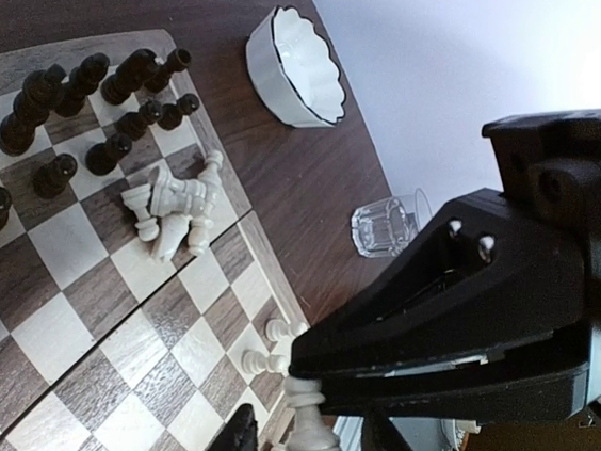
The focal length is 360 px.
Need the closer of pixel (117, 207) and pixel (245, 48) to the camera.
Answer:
It looks like pixel (117, 207) is nearer.
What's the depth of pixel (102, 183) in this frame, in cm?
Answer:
Estimated at 15.9 cm.
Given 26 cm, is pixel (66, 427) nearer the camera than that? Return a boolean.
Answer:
True
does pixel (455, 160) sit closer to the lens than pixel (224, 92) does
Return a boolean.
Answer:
False
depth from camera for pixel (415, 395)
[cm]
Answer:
8.6 cm, roughly.
